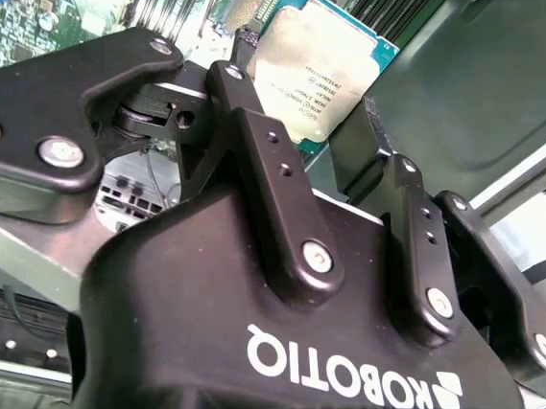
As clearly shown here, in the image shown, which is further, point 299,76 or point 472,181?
point 472,181

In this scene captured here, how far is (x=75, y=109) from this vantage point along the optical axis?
0.065 meters

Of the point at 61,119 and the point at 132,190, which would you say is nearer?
the point at 61,119

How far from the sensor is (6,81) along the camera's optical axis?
6.2 centimetres

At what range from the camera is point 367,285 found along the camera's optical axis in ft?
0.243

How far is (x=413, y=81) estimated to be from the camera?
246mm

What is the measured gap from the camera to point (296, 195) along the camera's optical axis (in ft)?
0.234

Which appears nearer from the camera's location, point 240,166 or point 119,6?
point 240,166

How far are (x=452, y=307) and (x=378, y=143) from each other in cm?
6.2

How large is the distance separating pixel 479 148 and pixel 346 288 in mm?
143

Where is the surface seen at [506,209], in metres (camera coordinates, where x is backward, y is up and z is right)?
(-0.159, -0.002, 0.096)

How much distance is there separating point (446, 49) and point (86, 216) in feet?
0.774

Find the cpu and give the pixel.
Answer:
[329, 70]

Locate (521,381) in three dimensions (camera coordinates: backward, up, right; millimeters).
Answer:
(-81, -37, 52)

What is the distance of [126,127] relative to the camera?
0.306 feet

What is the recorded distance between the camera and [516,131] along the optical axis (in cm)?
16.5

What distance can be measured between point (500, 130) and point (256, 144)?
14.5 cm

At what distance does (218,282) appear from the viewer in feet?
0.190
